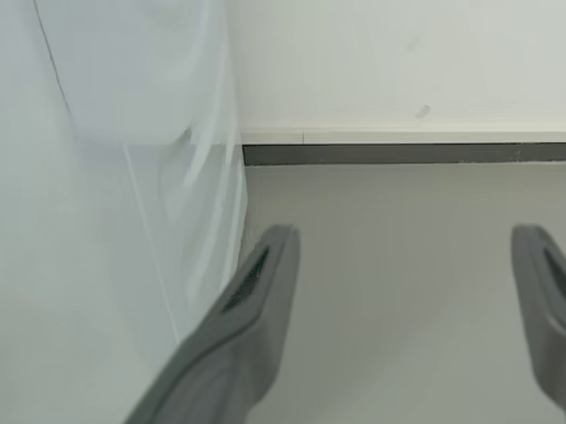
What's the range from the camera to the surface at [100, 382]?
About 41.9 centimeters
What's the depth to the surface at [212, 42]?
About 66.8 centimeters
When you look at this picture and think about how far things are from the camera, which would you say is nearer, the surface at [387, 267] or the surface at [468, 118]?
The surface at [387, 267]
